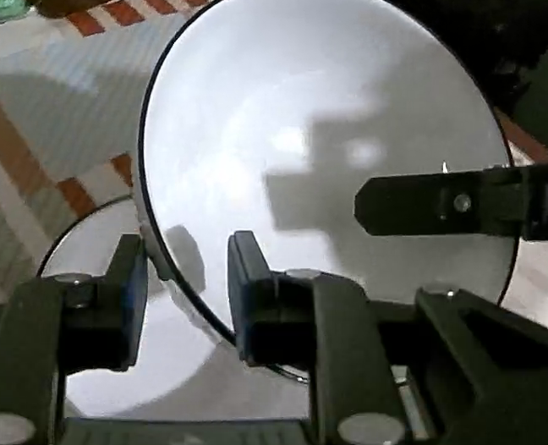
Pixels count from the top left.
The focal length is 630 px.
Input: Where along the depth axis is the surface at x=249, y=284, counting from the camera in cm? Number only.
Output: 11.5
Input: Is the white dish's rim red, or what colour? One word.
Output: Black
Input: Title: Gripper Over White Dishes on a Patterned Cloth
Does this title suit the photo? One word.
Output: Yes
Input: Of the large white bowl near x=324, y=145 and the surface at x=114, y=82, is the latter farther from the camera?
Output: Yep
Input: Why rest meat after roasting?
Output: Resting lets the juices settle so the meat stays moist when cut.
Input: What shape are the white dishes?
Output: Round
